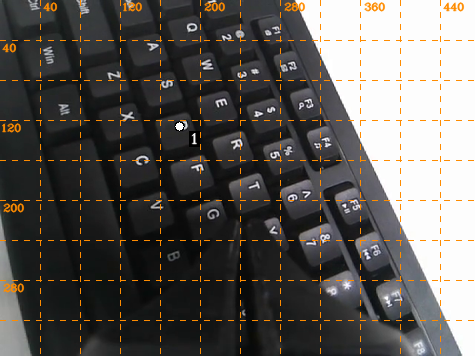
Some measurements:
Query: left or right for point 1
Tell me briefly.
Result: left
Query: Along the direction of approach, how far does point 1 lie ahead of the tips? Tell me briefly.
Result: That'd be 40 millimetres.
